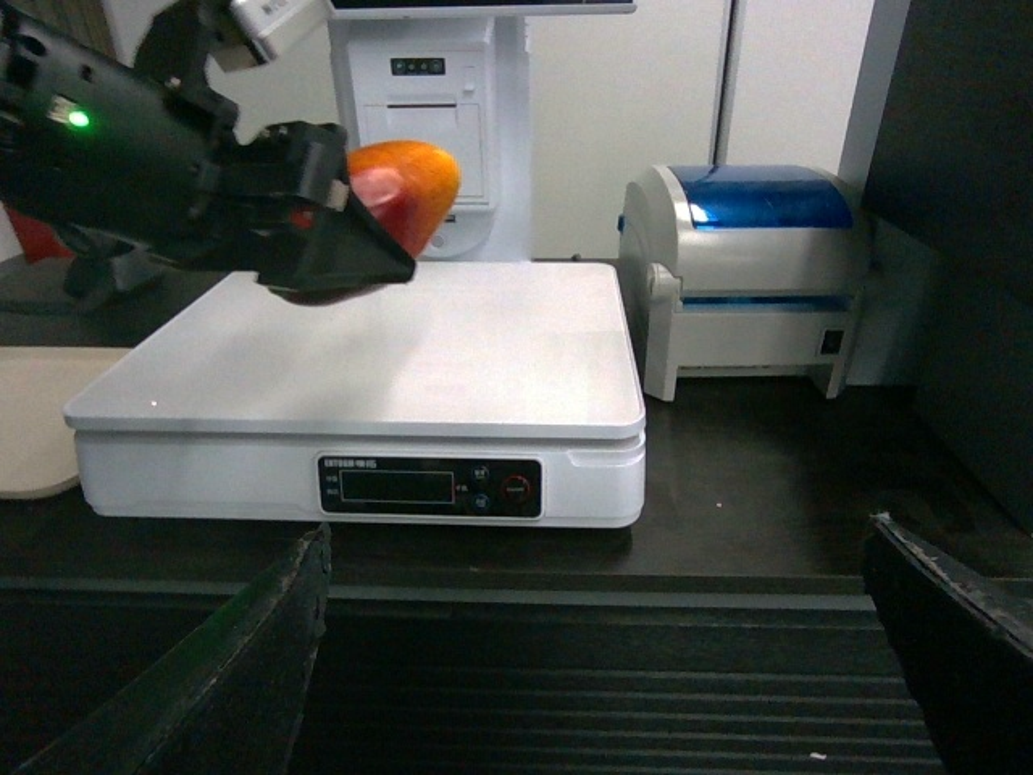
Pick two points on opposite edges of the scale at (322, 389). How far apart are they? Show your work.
Real size ~ 34.8 cm
Endpoints: (91, 384), (642, 396)
Apparent size = sqrt((642 - 91)**2 + (396 - 384)**2) = 551 px
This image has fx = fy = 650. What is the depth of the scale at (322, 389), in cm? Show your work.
Depth = focal length * real size / apparent size = 650 * 34.8 / 551 = 41.1 cm
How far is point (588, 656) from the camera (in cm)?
42.2
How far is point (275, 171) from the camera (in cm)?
21.9
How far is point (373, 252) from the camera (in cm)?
28.0
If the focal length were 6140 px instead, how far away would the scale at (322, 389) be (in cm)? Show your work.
Depth = focal length * real size / apparent size = 6140 * 34.8 / 551 = 387.8 cm
